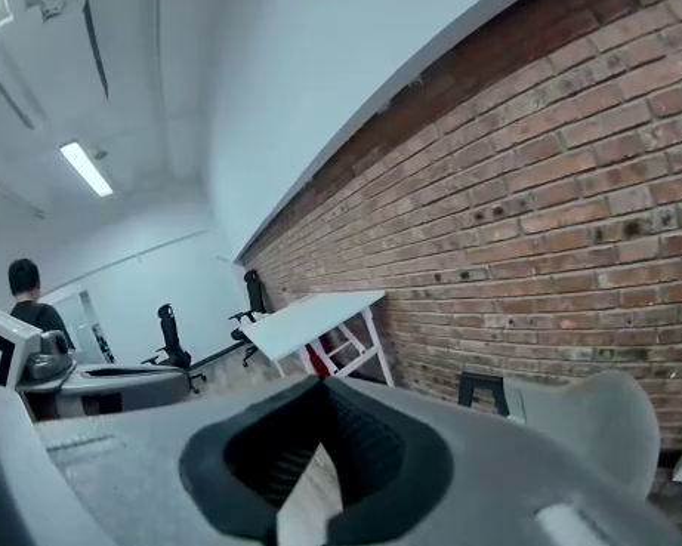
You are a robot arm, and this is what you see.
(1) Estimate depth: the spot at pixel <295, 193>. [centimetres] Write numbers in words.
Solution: one hundred twenty-eight centimetres
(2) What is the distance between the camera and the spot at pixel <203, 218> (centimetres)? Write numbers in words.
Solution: three hundred twenty-seven centimetres
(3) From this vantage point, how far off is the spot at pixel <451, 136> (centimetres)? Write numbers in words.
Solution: fifty-eight centimetres
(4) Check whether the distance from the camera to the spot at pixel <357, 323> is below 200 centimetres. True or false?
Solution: true
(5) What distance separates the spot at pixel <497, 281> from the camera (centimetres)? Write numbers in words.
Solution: sixty-five centimetres
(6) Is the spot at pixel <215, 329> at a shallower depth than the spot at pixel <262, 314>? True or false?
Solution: false
